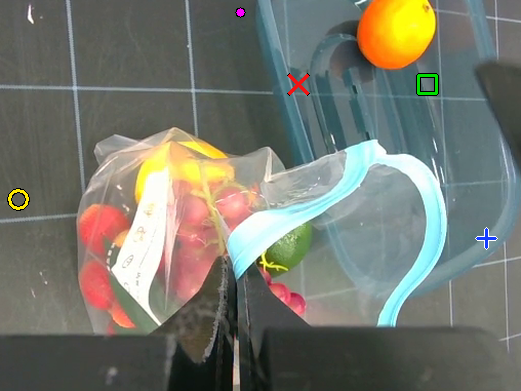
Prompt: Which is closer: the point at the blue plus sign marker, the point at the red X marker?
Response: point at the red X marker

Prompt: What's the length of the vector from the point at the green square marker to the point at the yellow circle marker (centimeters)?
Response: 46.4

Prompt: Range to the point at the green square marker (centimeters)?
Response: 50.5

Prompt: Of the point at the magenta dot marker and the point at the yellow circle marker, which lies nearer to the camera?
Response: point at the yellow circle marker

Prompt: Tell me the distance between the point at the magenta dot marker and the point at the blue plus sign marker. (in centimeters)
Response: 42.2

